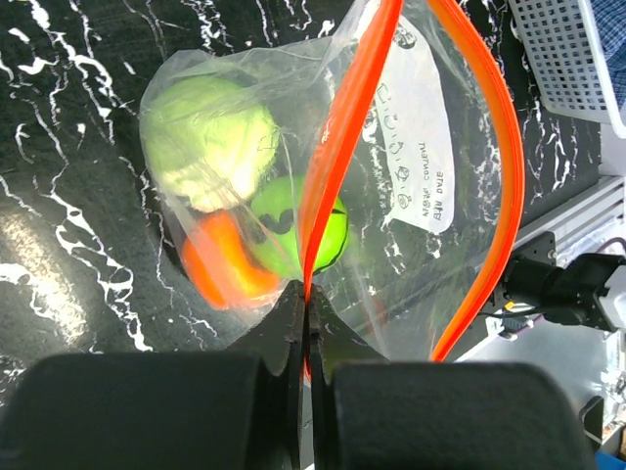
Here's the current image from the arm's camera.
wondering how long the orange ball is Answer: Approx. 76 millimetres
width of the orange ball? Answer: Approx. 48 millimetres
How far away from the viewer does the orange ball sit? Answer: Approx. 293 millimetres
